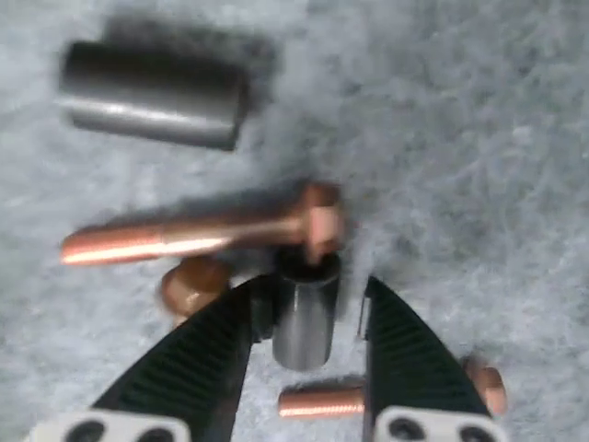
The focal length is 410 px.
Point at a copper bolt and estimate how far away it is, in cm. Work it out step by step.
Pixel: (193, 284)
Edge pixels: (164, 304), (222, 262)
Apparent size = √((222 − 164)² + (304 − 262)²) = 72 px
True size ≈ 1.8 cm
Distance = focal length × true size / apparent size = 410 × 1.8 / 72 = 10.2 cm
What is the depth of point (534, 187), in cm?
10.7
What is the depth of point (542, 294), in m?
0.12
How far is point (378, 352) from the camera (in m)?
0.09
